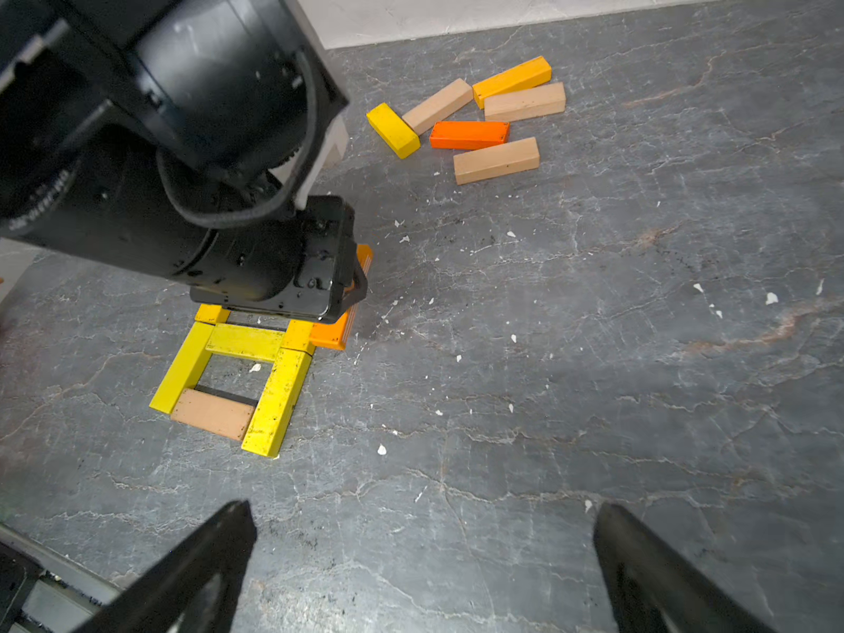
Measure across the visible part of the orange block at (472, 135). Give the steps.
True span ≈ 9.2 cm
Edges: (430, 135), (508, 136)
Span in pixels = sqrt((508 - 430)^2 + (136 - 135)^2) = 78 px
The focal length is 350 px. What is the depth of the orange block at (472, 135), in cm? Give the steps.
Depth = focal length * true span / span in pixels = 350 * 9.2 / 78 = 41.3 cm
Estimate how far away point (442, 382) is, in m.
0.305
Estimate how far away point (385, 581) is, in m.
0.254
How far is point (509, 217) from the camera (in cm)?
36.3
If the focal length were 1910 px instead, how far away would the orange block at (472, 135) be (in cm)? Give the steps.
Depth = focal length * true span / span in pixels = 1910 * 9.2 / 78 = 225.3 cm
